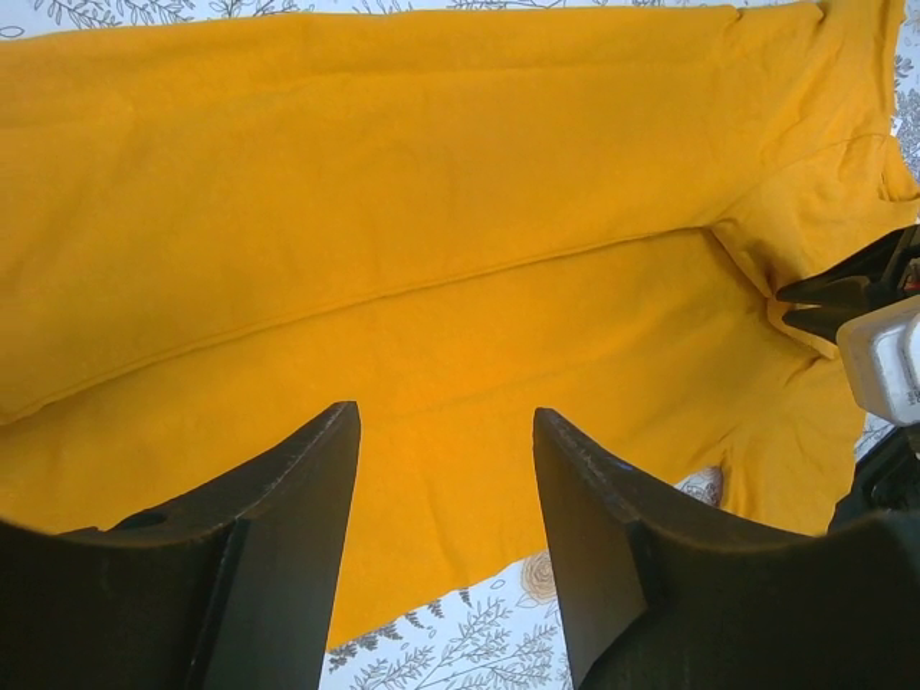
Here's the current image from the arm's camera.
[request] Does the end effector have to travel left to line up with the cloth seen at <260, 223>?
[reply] yes
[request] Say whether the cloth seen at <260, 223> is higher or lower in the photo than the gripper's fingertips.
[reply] In the photo, the cloth seen at <260, 223> appears higher than the gripper's fingertips.
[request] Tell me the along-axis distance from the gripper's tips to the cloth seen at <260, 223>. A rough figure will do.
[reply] Looking down the gripper's axis, the fingertips are behind the cloth seen at <260, 223> by 124mm.
